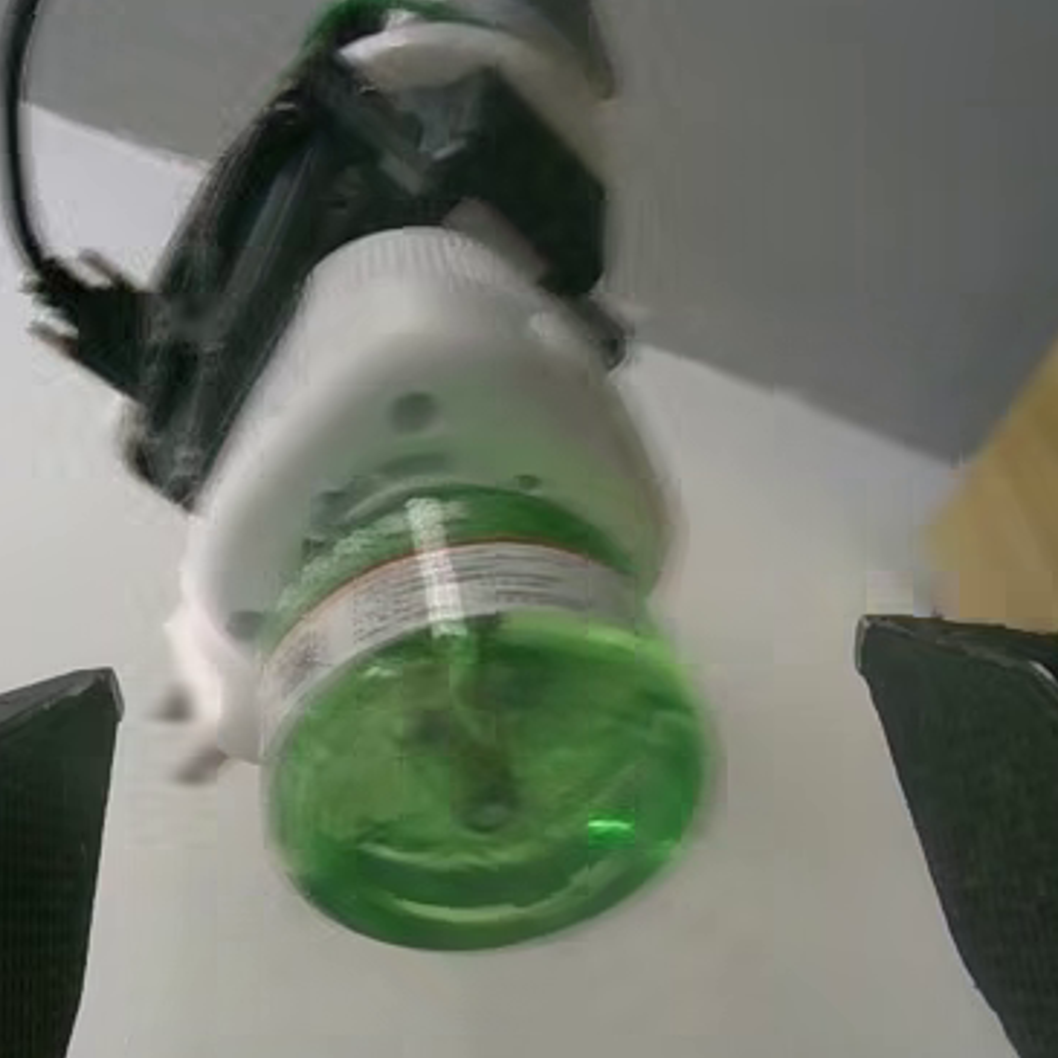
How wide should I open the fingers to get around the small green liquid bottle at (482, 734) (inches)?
1.7in.
